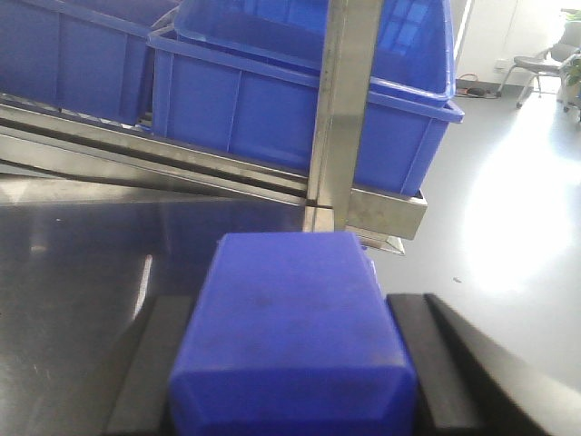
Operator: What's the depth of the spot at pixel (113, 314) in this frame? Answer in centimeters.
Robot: It's about 42.9 cm away.
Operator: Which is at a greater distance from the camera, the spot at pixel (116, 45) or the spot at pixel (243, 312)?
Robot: The spot at pixel (116, 45) is farther.
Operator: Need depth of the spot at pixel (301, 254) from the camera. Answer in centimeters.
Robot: I'd estimate 11.3 cm.
